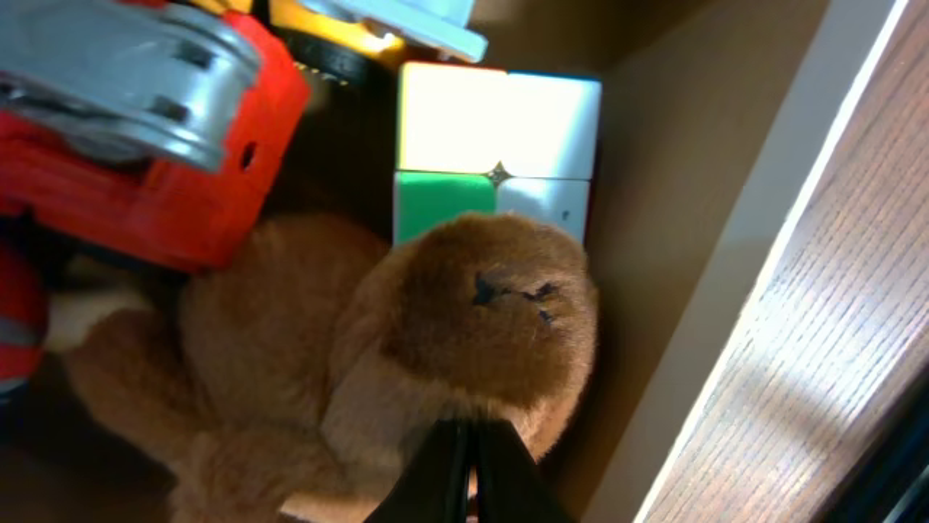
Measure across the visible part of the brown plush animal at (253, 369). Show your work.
Real size ≈ 12.4 cm
Edges: (68, 369), (590, 369)
Size in pixels = 590 - 68 = 522 px
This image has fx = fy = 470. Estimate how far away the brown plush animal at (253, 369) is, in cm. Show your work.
Distance from the camera = focal length * real size / size in pixels = 470 * 12.4 / 522 = 11.2 cm
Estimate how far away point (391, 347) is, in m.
0.098
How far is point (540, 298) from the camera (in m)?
0.101
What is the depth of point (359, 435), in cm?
9.8
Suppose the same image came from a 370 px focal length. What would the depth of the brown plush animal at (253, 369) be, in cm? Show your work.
Distance from the camera = focal length * real size / size in pixels = 370 * 12.4 / 522 = 8.8 cm
